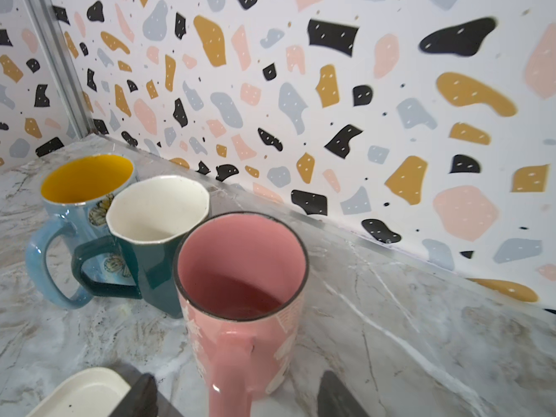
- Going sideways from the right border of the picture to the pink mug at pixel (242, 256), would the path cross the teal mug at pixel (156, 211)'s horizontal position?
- no
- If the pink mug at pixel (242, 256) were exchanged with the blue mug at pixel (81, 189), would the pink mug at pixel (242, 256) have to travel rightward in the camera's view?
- no
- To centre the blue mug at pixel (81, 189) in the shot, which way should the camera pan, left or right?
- left
